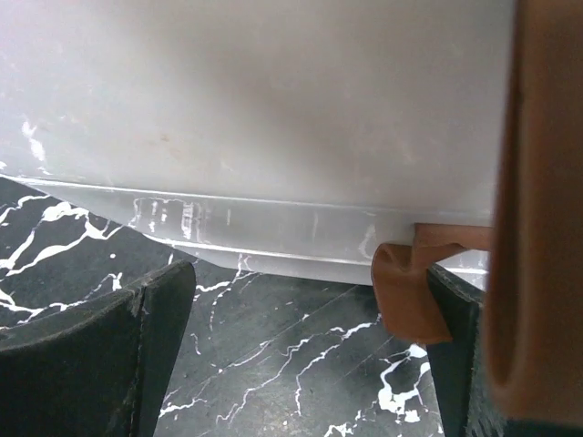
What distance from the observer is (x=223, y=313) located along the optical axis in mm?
243

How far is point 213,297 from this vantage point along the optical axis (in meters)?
0.25

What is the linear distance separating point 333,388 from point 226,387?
0.206 ft

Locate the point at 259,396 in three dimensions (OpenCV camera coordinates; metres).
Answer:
(-0.018, 0.102, 0.226)

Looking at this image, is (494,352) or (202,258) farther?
(202,258)

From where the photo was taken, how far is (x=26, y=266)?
28.1cm

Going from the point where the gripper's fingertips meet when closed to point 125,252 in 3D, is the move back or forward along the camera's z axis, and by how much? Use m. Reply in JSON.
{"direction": "forward", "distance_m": 0.119}

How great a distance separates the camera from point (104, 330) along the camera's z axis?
0.09 meters

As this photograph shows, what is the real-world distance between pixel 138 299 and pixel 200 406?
15.1 cm

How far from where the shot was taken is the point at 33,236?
0.29 meters

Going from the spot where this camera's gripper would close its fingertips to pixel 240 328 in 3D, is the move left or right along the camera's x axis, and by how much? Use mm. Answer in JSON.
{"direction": "left", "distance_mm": 34}

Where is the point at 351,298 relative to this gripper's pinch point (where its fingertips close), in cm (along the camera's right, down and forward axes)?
(3.1, 2.8, 8.0)

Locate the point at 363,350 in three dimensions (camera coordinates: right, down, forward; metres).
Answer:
(0.041, 0.075, 0.220)

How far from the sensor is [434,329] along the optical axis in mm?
116

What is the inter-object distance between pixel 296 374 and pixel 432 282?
0.423ft

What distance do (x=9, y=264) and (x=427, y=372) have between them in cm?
28.3

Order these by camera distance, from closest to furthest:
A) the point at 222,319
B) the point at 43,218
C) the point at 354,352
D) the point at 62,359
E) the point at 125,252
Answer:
the point at 62,359 → the point at 354,352 → the point at 222,319 → the point at 125,252 → the point at 43,218

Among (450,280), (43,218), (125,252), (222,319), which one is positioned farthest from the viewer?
(43,218)

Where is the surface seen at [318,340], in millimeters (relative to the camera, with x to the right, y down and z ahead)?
(16, 71, 227)

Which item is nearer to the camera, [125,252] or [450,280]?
[450,280]

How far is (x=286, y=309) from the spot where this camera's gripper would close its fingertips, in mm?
94

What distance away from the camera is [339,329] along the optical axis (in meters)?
0.23

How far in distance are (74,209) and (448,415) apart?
271 millimetres

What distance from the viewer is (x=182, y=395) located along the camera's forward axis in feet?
0.77

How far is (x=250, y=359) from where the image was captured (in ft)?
0.76

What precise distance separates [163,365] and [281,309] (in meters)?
0.12

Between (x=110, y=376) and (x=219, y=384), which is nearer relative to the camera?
(x=110, y=376)
